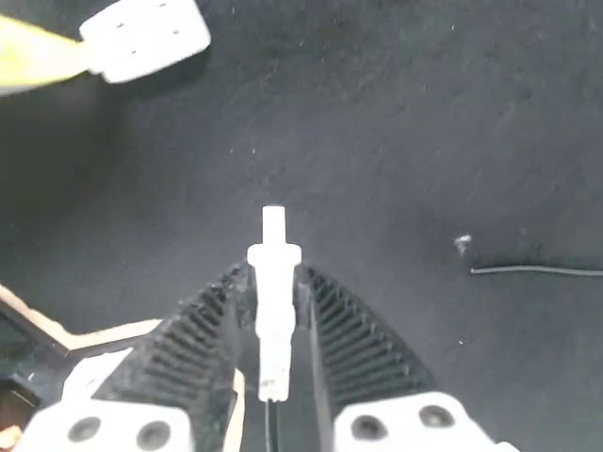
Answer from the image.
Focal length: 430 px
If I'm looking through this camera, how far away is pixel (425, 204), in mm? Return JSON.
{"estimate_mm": 239}
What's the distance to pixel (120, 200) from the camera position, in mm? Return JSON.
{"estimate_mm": 230}
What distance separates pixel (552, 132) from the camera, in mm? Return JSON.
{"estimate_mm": 230}
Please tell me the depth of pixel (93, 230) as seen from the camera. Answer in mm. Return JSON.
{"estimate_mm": 235}
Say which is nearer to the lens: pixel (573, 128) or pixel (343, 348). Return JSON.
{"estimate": "pixel (343, 348)"}
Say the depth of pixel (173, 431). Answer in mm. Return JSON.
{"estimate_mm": 71}
